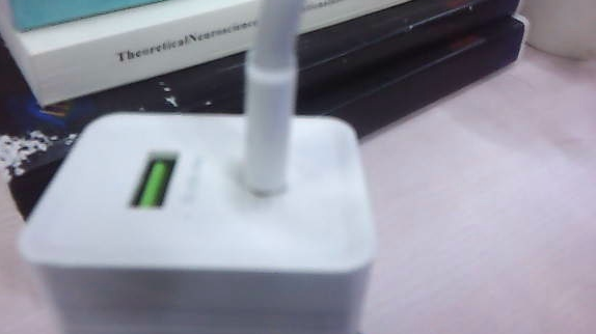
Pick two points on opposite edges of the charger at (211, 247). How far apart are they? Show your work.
Real size: about 4.7 cm
Opposite edges: (20, 247), (374, 247)
Size in the image = 374 - 20 = 354 px
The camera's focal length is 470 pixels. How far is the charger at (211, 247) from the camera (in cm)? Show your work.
Depth = focal length * real size / size in the image = 470 * 4.7 / 354 = 6.2 cm
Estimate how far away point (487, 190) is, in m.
0.212
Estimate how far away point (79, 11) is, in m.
0.159
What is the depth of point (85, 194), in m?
0.070
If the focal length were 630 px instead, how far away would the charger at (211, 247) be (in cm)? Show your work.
Depth = focal length * real size / size in the image = 630 * 4.7 / 354 = 8.4 cm
